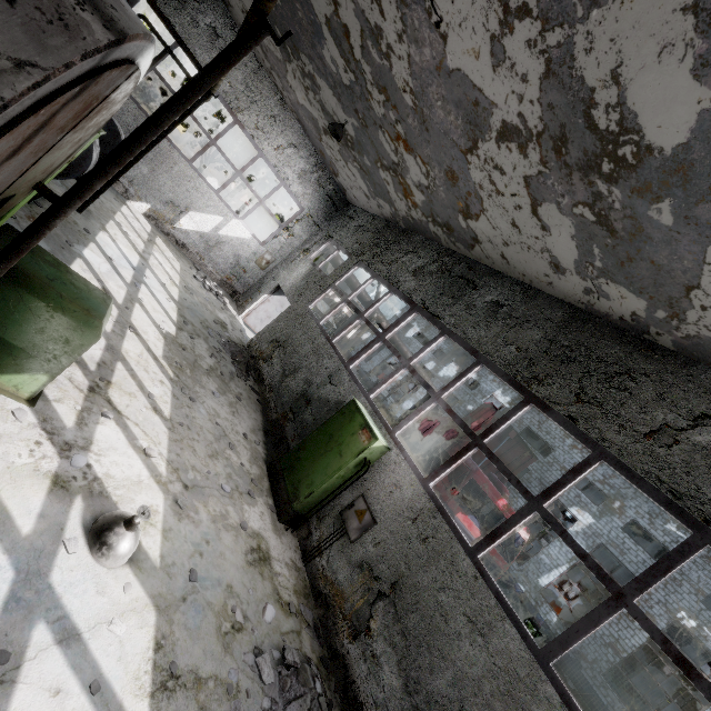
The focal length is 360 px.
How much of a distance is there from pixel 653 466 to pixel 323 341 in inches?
307

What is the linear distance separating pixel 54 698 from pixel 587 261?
7.66 m

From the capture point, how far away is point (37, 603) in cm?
293

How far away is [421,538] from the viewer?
5645mm

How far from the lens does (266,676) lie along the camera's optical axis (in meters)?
4.17

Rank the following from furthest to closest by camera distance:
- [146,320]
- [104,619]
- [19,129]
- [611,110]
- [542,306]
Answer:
[146,320] > [542,306] > [611,110] > [104,619] > [19,129]

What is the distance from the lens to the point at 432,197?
28.0ft

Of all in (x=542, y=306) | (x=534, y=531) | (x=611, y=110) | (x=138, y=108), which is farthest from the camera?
(x=534, y=531)

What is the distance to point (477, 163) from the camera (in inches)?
243

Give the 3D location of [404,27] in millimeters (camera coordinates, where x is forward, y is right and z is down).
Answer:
(5316, 739, -4909)

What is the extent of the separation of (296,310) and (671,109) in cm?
1066

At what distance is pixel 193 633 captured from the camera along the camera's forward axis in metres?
3.86

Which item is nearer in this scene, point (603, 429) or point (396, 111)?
point (603, 429)

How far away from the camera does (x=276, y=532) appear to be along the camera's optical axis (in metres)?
6.43

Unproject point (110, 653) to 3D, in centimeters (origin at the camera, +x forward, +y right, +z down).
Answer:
(311, -214, 261)

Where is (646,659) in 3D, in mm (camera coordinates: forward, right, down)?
(30812, 25180, 26335)

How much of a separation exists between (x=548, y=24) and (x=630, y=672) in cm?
4661

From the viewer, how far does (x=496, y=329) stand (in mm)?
7340

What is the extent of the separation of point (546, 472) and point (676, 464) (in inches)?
1014

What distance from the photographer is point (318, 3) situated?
6.85 m

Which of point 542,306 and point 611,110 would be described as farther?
point 542,306

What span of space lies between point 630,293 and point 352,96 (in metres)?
7.33

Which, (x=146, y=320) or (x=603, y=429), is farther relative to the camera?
(x=146, y=320)
